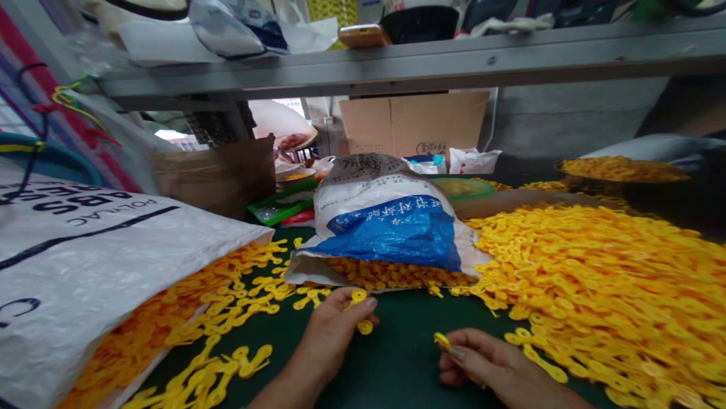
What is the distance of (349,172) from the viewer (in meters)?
0.601

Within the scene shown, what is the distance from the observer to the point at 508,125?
2.017 m

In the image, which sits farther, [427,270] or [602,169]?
[602,169]

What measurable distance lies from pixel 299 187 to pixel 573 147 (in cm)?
244.7

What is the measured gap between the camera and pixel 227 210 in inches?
25.69

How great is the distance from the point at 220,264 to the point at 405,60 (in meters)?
0.599

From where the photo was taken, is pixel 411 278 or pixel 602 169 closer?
pixel 411 278

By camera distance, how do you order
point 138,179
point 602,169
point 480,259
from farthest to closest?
point 602,169
point 138,179
point 480,259

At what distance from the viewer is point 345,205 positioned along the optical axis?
487 millimetres

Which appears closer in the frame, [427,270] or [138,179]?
[427,270]

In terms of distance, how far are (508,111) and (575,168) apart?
1.558 metres

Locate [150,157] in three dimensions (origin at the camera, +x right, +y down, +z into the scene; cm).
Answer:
(-42.0, -12.6, 46.5)

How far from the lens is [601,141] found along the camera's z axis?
182.7 cm

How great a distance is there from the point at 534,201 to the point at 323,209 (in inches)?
23.21

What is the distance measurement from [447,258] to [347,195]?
0.929 ft

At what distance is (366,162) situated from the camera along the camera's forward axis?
646mm

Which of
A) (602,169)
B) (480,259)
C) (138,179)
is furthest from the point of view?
(602,169)

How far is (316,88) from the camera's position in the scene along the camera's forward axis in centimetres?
60.4

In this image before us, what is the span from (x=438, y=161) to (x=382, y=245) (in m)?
1.671

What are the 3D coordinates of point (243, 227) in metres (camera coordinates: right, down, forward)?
(-0.260, 0.066, 0.508)

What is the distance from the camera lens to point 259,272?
50.6 cm

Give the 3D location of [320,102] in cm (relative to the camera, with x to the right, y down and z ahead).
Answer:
(-42.6, -136.8, 224.8)

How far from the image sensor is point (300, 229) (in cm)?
67.4
